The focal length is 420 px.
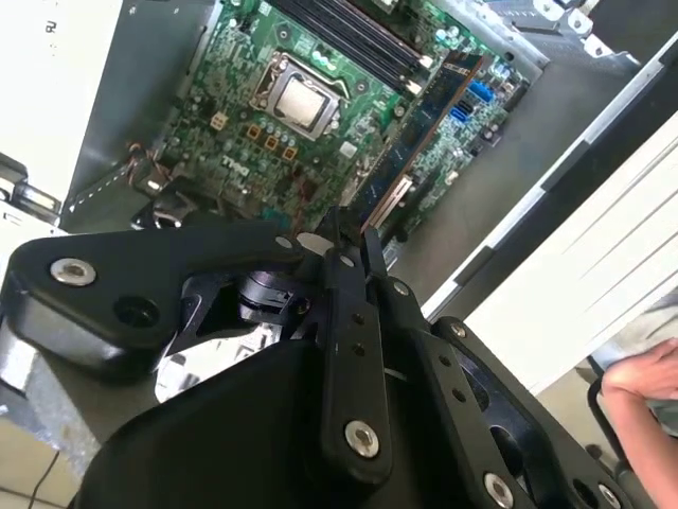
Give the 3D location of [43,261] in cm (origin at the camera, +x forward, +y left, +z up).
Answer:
(6.8, 4.8, -0.1)

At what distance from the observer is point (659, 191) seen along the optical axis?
1.336 ft

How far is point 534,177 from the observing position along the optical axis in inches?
11.24

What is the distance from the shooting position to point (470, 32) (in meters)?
0.34

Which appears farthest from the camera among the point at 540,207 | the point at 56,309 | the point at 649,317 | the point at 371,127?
the point at 649,317

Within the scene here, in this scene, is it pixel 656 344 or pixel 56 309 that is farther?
pixel 656 344

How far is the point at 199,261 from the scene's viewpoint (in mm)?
88

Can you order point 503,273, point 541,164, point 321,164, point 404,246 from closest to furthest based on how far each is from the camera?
point 503,273 → point 541,164 → point 321,164 → point 404,246

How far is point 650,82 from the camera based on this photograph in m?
0.20

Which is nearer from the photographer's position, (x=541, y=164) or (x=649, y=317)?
(x=541, y=164)

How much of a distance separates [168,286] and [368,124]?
1.061ft

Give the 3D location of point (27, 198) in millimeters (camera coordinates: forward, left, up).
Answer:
(258, 193, 34)

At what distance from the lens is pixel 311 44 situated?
34.0 centimetres

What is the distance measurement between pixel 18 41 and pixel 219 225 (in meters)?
0.21

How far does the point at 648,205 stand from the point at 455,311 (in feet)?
0.93

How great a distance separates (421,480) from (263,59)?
352mm

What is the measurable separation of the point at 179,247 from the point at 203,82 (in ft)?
1.04

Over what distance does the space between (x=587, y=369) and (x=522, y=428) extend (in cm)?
140.1

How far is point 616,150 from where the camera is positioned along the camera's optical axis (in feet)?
0.72

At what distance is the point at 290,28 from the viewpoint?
33.5cm

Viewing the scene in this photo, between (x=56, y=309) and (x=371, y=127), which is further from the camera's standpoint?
(x=371, y=127)

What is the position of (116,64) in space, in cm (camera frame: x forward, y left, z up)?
(23.2, 12.4, 10.6)

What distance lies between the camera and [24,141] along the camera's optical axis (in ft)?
0.80
